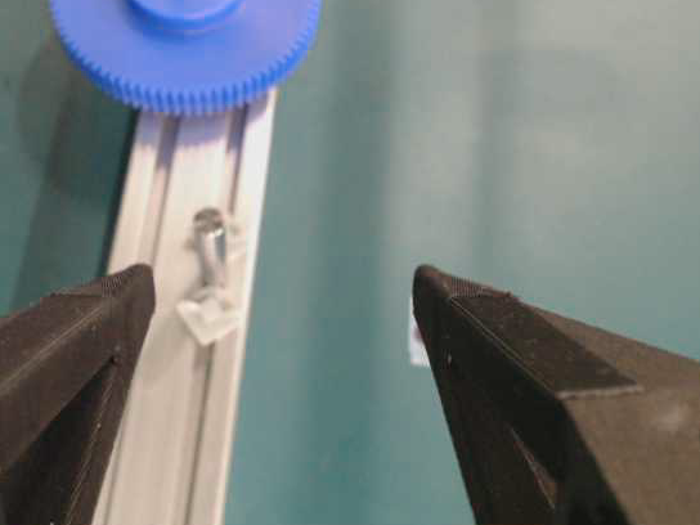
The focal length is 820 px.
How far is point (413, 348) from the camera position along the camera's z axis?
0.375m

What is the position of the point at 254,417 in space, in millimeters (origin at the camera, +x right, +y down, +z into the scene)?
(-42, 67, 355)

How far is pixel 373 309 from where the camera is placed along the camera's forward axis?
0.380 meters

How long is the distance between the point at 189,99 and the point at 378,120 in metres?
0.110

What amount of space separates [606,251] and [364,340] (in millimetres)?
129

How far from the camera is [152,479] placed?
314 mm

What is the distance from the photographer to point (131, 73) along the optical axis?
358 millimetres

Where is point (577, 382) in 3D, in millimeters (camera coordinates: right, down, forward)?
(28, 15, 101)

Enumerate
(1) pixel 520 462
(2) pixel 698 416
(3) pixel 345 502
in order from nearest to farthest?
(2) pixel 698 416
(1) pixel 520 462
(3) pixel 345 502

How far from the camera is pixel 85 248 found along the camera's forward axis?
37.1 centimetres

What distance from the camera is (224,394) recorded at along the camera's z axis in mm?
333

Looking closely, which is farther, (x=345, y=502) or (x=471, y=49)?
(x=471, y=49)

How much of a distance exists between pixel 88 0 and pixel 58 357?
0.302 m

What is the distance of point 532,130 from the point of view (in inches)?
17.21

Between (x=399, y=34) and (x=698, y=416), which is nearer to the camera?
(x=698, y=416)

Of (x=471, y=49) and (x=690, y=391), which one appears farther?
(x=471, y=49)

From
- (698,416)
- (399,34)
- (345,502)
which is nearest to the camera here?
(698,416)

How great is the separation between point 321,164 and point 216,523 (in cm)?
18.4

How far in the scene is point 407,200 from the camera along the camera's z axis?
40.7cm

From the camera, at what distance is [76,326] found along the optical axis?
0.394 ft

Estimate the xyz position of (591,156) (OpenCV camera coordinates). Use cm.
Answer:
(12.6, -5.6, 43.3)

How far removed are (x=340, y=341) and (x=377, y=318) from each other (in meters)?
0.021

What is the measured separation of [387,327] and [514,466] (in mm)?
248
